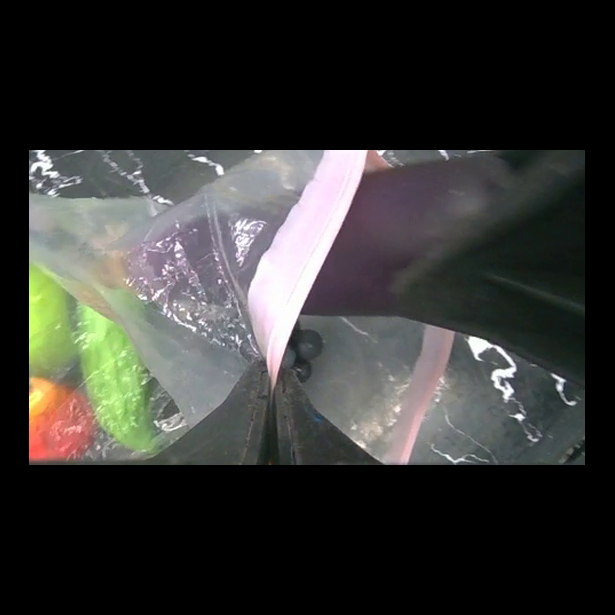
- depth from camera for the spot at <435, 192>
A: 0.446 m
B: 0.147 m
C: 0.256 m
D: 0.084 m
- B
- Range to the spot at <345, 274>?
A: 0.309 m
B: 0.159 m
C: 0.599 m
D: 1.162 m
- B
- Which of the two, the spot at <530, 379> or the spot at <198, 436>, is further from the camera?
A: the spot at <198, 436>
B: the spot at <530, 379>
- B
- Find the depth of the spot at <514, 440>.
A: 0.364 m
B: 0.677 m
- A
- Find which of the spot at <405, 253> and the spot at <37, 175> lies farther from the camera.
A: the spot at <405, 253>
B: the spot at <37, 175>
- B
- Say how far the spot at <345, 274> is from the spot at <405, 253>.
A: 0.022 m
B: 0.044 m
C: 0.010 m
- A
